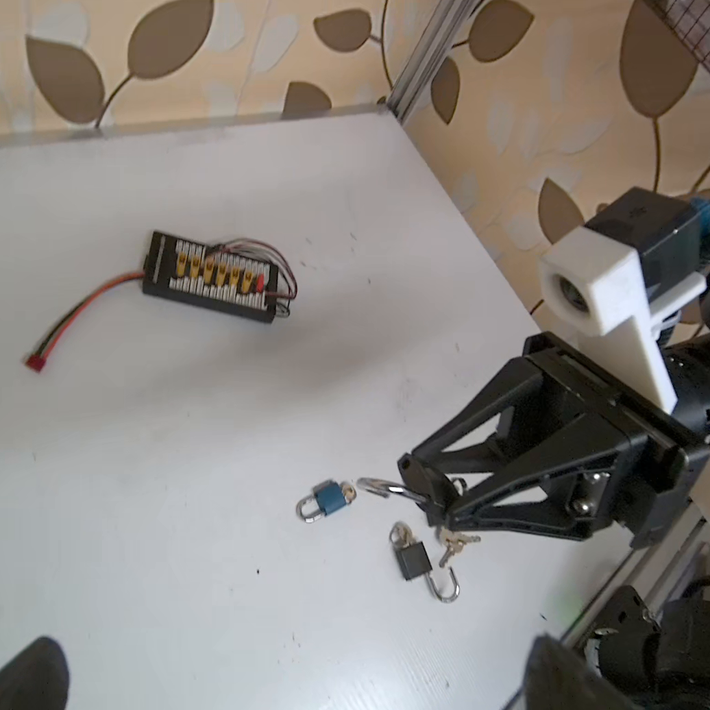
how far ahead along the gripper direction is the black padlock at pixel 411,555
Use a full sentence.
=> For the fingertips to be even with the black padlock at pixel 411,555, the arm must advance 11.0 in.
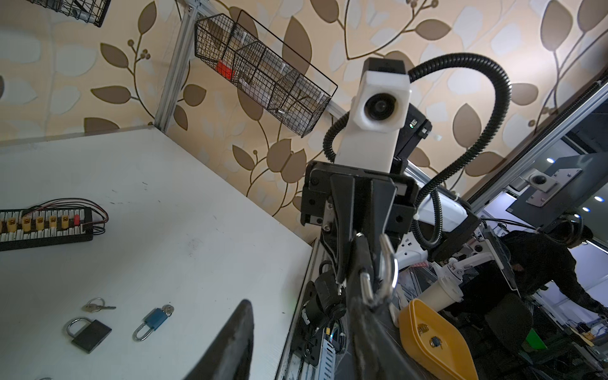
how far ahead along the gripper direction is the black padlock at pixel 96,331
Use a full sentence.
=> For the fingertips to be even with the black padlock at pixel 96,331, the arm must advance 5.3 in.
